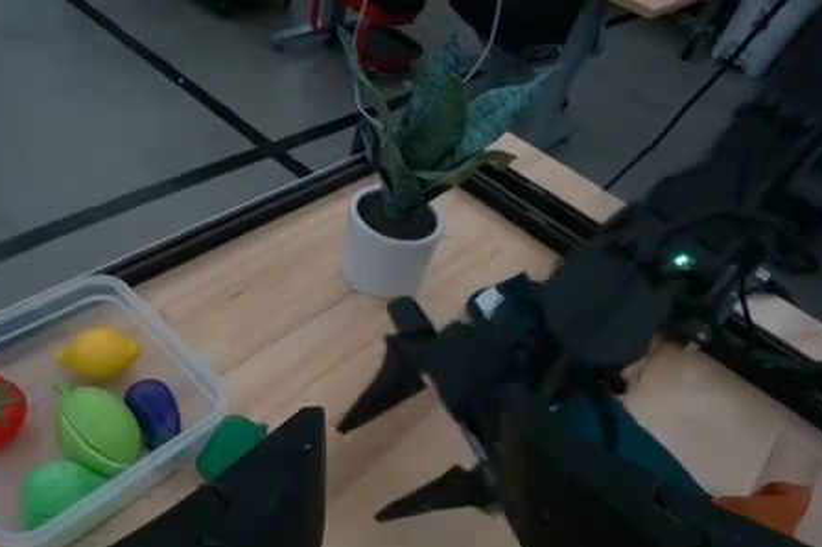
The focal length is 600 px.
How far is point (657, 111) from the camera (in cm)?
343.6
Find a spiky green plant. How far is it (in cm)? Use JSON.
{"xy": [424, 148], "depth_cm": 51.2}
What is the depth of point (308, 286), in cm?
60.9
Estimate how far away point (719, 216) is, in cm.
35.3
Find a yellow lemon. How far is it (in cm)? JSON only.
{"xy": [102, 350], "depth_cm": 46.2}
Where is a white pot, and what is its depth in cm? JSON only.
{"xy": [384, 260], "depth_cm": 58.2}
